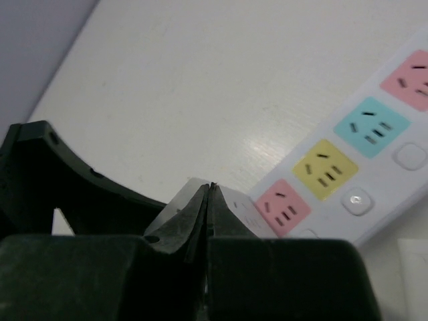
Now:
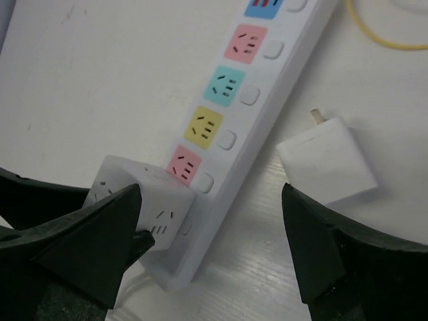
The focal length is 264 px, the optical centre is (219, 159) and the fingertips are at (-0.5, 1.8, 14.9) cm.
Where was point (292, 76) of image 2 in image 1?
out of view
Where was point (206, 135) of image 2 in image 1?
[325, 182]
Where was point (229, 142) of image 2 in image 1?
[360, 206]
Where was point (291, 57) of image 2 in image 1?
out of view
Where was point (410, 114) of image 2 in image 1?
out of view
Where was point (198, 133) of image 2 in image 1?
[314, 174]
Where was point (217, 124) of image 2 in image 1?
[346, 175]
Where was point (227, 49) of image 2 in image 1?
[387, 78]
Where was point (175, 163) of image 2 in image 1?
[270, 199]
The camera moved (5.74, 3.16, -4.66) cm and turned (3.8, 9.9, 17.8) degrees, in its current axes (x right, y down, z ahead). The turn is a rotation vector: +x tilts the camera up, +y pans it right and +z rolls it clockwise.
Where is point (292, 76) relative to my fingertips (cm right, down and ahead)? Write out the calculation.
Match in image 1: out of view, so can't triangulate
Depth by eye ≈ 21.6 cm
Right of the camera = (x − centre x) × depth ÷ focal length = (292 − 219) × 21.6 ÷ 264 = 6.0 cm
Down from the camera = (y − centre y) × depth ÷ focal length = (76 − 159) × 21.6 ÷ 264 = -6.8 cm
Offset = (right, down, depth) − fingertips = (6.0, -6.8, 21.6) − (-0.5, 1.8, 14.9) = (6.5, -8.6, 6.7) cm
Would the fingertips close on that exact spot? no
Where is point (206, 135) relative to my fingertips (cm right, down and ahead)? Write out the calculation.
Match in image 1: (325, 182)
Lens distortion: small
Corrected for the turn = (325, 182) rotated by (-3.8, -9.9, -17.8) degrees = (280, 173)
Disparity in x = 280 − 206 = 74 px
Pixels from centre = 280 − 219 = 61 px
Depth = (focal length × move right − pixels from centre × move ahead) ÷ disparity = (264 × 5.74 − 61 × (-4.66)) ÷ 74 = (1515.36 − (-284.26)) ÷ 74 = 1799.62 ÷ 74 = 24.3 cm
Right of the camera = (x − centre x) × depth ÷ focal length = (206 − 219) × 24.3 ÷ 264 = -1.2 cm
Down from the camera = (y − centre y) × depth ÷ focal length = (135 − 159) × 24.3 ÷ 264 = -2.2 cm
Offset = (right, down, depth) − fingertips = (-1.2, -2.2, 24.3) − (-0.5, 1.8, 14.9) = (-0.7, -4.0, 9.4) cm
Would the fingertips close on that exact spot? no
